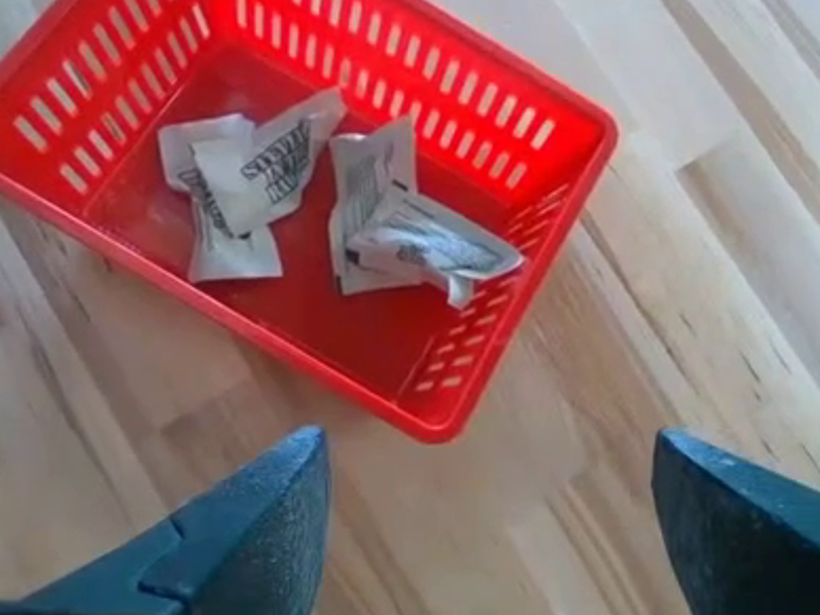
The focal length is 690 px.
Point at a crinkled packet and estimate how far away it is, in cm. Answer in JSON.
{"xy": [417, 239], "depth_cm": 21.6}
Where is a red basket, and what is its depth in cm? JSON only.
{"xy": [178, 39], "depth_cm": 22.9}
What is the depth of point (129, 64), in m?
0.215
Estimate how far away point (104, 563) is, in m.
0.065
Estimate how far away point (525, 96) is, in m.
0.209
